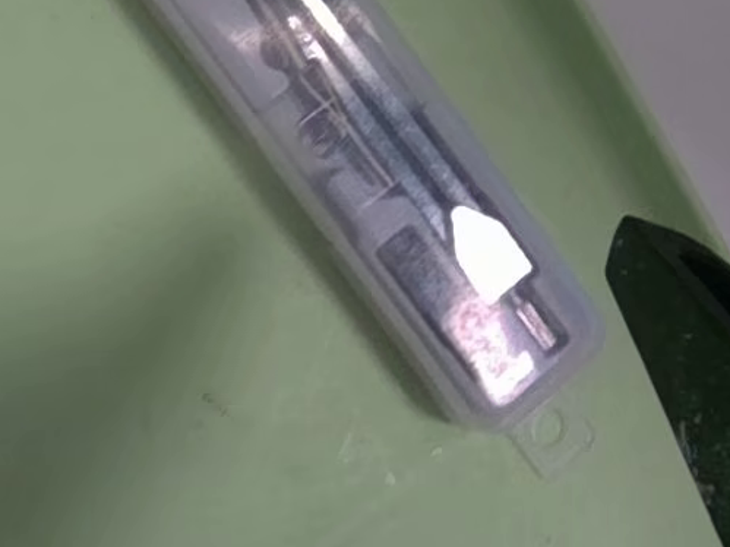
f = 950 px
Q1. What depth does the camera see the spot at pixel [68, 303] at?
A1. Roughly 177 mm.

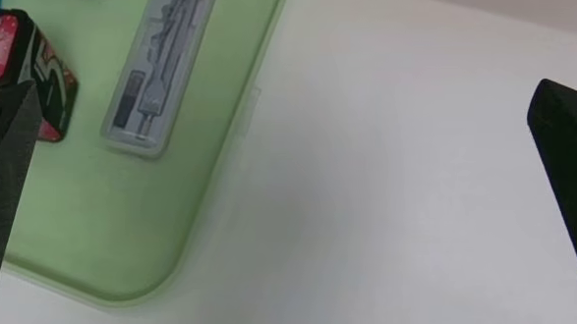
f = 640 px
Q2. What depth does the camera see the spot at pixel [422, 109] at?
A2. Roughly 355 mm.

